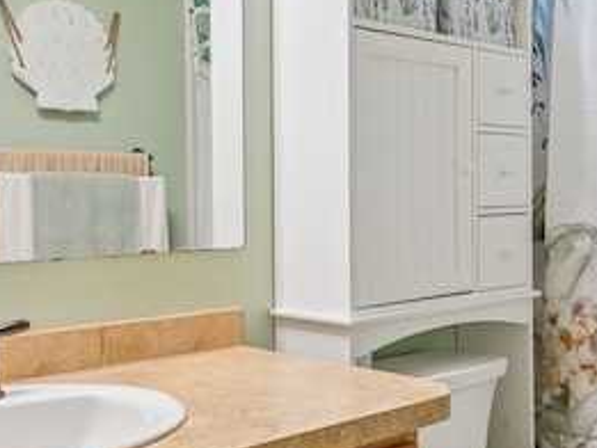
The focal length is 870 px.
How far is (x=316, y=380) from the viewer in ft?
4.21

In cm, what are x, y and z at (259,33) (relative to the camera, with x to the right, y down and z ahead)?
(-7, -37, 168)

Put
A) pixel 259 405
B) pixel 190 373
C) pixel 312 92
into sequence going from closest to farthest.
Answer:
pixel 259 405
pixel 190 373
pixel 312 92

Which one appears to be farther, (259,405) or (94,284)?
(94,284)

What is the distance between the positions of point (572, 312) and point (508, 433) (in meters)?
0.32

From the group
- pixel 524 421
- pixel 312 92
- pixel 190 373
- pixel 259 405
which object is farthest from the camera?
pixel 524 421

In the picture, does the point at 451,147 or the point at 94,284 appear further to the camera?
the point at 451,147

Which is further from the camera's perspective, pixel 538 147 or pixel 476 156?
pixel 538 147

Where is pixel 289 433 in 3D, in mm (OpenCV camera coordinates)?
(-10, 243, 1016)

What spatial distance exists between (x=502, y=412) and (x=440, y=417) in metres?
0.86

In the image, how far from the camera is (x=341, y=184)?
1573 mm

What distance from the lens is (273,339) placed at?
1.70 m

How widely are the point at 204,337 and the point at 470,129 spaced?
27.7 inches

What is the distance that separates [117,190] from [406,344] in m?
0.82

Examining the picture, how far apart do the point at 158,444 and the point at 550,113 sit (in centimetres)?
145

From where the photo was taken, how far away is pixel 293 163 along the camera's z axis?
1660 mm

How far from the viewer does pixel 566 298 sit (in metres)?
2.05

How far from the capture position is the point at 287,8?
5.45 ft

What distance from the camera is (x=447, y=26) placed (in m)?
1.81

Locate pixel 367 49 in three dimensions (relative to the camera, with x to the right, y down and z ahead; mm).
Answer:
(128, -325, 1597)

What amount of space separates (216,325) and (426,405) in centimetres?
52

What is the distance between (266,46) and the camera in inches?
66.5

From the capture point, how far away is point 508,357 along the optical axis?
6.47 feet
